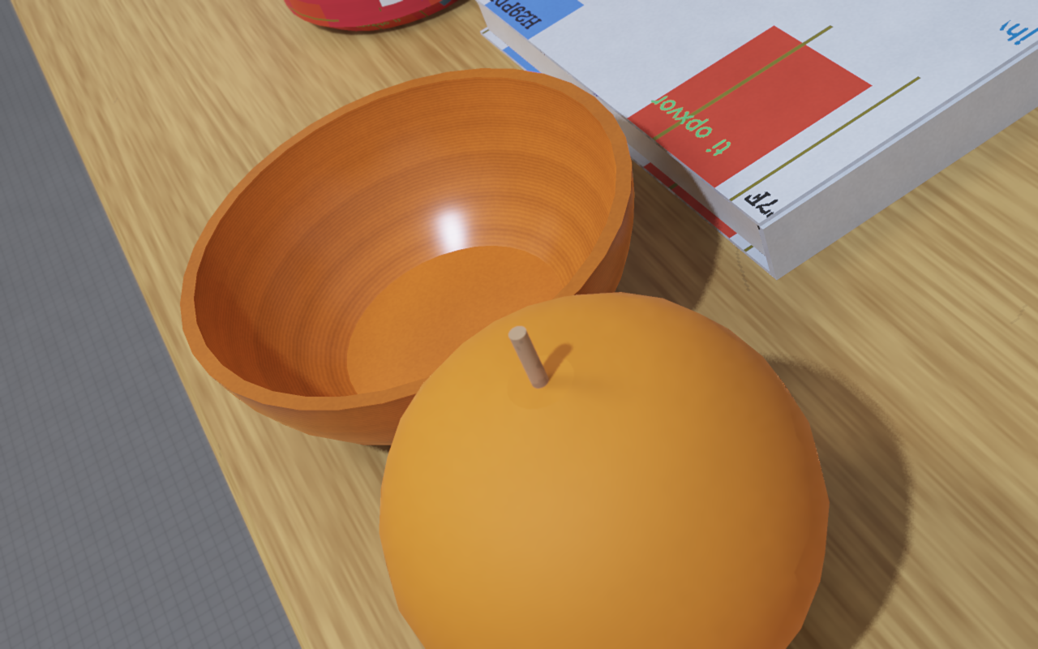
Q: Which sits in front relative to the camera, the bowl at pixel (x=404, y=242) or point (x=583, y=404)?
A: Point (x=583, y=404)
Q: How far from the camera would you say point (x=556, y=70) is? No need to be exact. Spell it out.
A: Three hundred thirty-eight millimetres
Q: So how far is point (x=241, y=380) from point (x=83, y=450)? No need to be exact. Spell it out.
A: One thousand five hundred sixty millimetres
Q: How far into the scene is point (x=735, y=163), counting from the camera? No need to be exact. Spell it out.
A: Two hundred eighty-three millimetres
